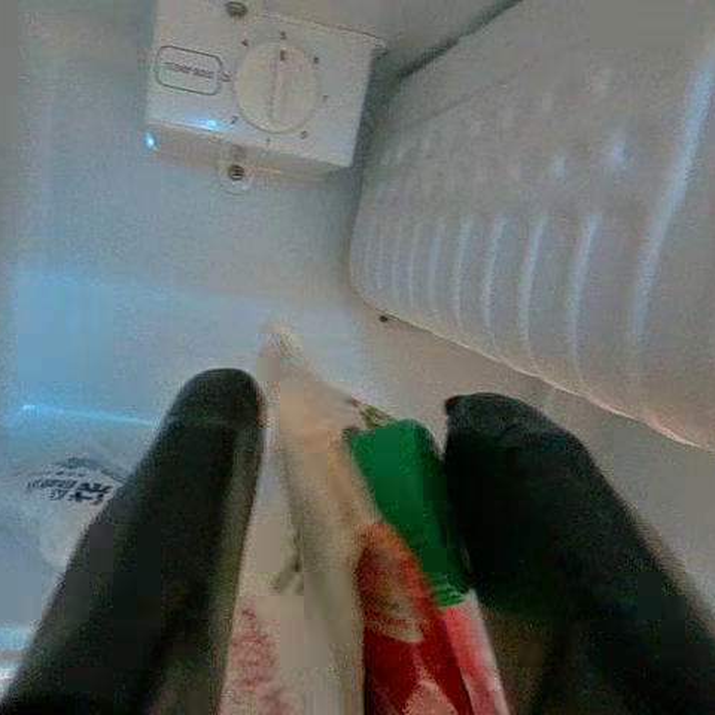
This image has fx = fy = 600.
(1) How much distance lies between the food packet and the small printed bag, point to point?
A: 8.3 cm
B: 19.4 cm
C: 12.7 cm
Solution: B: 19.4 cm
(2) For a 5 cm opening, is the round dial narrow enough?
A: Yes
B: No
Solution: A: Yes
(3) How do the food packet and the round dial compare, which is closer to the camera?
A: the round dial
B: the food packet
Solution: B: the food packet
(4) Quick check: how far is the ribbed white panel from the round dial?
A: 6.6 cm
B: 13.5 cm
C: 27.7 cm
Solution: B: 13.5 cm
